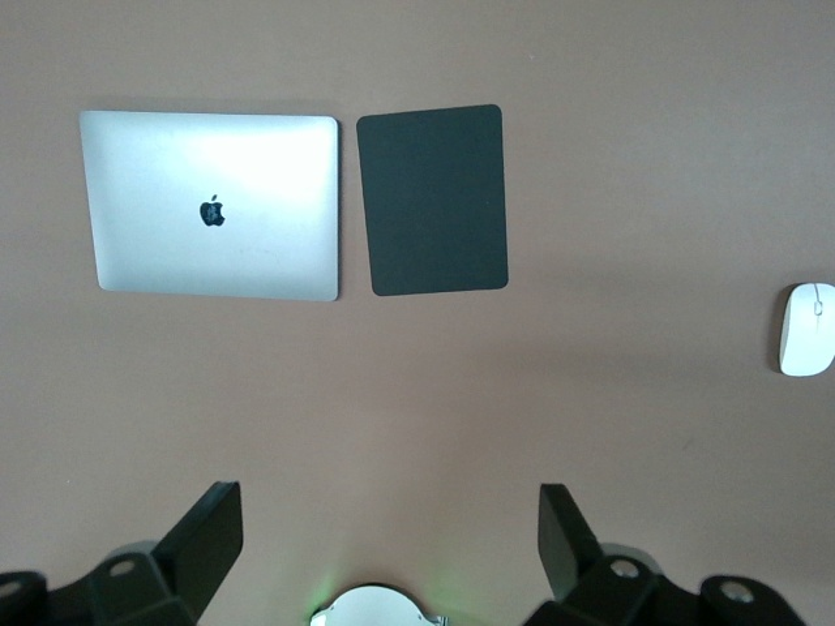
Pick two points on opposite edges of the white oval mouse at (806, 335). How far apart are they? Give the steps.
Physical span ≈ 11.2 cm
Opposite edges: (806, 283), (806, 376)
Span in the image = 376 − 283 = 93 px
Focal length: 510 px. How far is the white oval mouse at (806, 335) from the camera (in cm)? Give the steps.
Distance = focal length × physical span / span in the image = 510 × 11.2 / 93 = 61.4 cm
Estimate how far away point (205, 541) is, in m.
0.126
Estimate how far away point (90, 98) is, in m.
0.580
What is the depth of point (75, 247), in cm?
62.2
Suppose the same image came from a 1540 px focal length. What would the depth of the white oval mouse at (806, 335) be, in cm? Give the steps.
Distance = focal length × physical span / span in the image = 1540 × 11.2 / 93 = 185.5 cm
